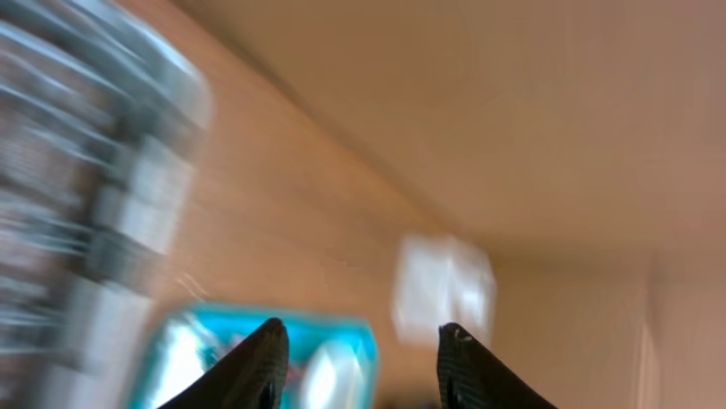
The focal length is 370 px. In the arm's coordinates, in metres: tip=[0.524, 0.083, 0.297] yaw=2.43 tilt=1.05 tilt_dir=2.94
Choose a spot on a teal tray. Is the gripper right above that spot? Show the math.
Teal tray: pixel (220, 319)
Going straight down, the gripper lands at: (13, 245)
Error right in the picture ≈ 0.167 m
Error up in the picture ≈ -0.099 m
Picture right, in the arm's axes = (cos(yaw), sin(yaw)) = (cos(2.43), sin(2.43)) = (-0.757, 0.653)
Picture up, in the arm's axes = (-sin(yaw), cos(yaw)) = (-0.653, -0.757)
Move = error right × picture right + error up × picture up = 0.167 × (-0.757, 0.653) + (-0.099) × (-0.653, -0.757) = (-0.062, 0.184) m
Goal = tip + move = (0.524, 0.083) + (-0.062, 0.184) = (0.462, 0.267) m
Length of the move = √((-0.062)² + 0.184²) = 0.194 m
Lined up (within 0.02 m)? 0.194 ≥ 0.02, so no
